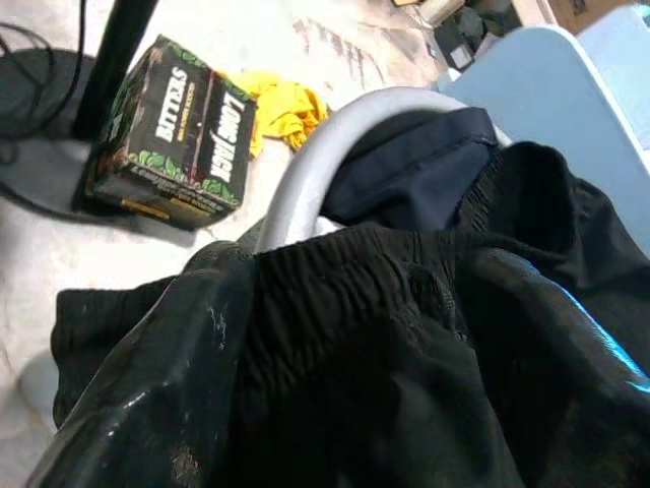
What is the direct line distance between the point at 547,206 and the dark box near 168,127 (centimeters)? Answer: About 56.4 centimeters
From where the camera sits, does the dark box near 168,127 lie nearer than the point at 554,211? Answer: Nope
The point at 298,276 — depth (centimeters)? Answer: About 10.8 centimeters
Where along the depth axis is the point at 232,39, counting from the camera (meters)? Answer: About 0.985 meters
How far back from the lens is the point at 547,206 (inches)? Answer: About 9.6 inches
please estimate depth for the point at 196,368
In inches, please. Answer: About 2.4 inches
